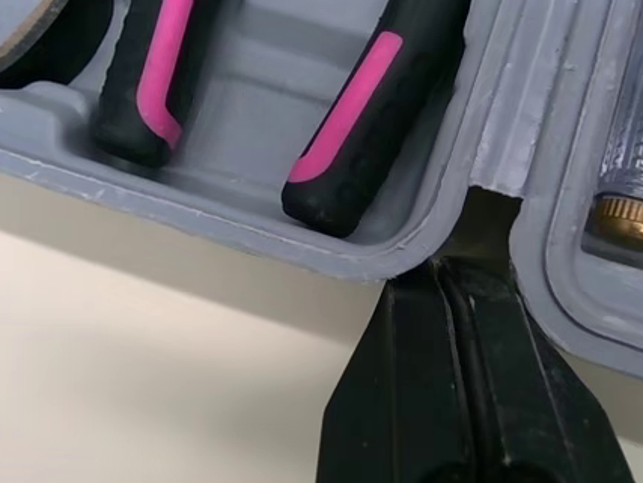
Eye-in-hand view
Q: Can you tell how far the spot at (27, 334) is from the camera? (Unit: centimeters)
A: Approximately 10.6 cm.
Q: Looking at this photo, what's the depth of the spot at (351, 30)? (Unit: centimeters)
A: It's roughly 9.8 cm from the lens.
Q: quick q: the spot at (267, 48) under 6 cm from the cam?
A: No
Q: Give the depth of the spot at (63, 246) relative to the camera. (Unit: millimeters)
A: Depth: 106 mm.
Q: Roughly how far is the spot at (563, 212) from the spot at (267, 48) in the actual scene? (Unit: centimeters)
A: Approximately 5.6 cm.
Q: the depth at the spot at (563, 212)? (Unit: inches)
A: Roughly 3.1 in from the viewpoint.
